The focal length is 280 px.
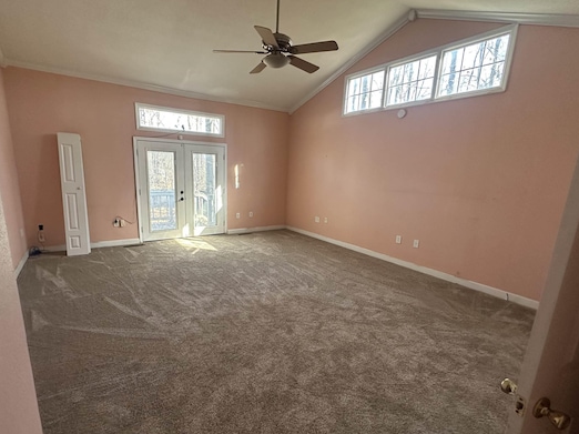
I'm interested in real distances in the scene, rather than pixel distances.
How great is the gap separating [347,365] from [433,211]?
2958mm

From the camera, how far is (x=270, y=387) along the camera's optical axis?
71.6 inches

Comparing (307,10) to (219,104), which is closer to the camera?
(307,10)

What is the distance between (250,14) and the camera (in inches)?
149

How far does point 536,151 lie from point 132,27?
5.10 metres

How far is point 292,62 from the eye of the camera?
330cm

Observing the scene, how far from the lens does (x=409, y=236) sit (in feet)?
15.0

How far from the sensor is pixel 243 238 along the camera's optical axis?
601 cm

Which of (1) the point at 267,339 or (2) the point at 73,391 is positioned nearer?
(2) the point at 73,391

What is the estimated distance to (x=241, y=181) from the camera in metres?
6.43

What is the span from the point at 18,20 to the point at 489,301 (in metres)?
6.65

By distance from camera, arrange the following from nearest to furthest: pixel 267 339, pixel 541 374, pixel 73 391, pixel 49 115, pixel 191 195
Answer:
1. pixel 541 374
2. pixel 73 391
3. pixel 267 339
4. pixel 49 115
5. pixel 191 195

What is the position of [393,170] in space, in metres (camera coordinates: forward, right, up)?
(4.76, 1.64, 0.73)

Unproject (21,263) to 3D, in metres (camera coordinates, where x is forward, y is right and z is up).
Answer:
(3.59, -3.82, -0.67)

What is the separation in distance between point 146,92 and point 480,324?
601 centimetres

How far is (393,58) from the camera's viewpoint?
4.72 metres

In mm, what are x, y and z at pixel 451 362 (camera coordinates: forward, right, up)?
(2270, 1263, -1158)

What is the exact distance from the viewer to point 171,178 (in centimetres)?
544

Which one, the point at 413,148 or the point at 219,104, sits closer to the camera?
the point at 413,148

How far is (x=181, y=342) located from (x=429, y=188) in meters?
3.88

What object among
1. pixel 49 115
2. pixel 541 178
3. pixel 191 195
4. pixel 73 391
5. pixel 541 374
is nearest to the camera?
pixel 541 374

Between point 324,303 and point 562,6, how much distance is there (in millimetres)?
3620

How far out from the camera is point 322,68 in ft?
17.6
